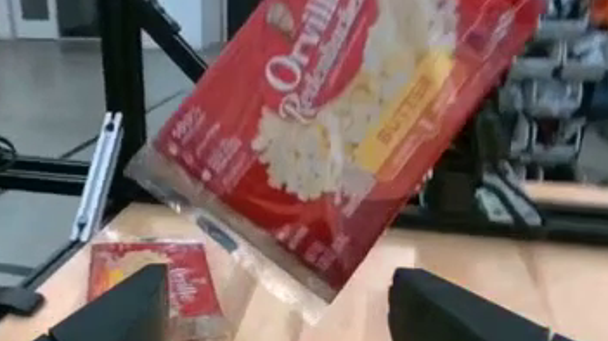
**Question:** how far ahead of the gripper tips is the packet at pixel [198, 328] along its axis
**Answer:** 24.8 cm

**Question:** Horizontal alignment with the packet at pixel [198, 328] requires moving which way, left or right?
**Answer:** left

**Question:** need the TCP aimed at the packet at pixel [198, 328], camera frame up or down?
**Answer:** down

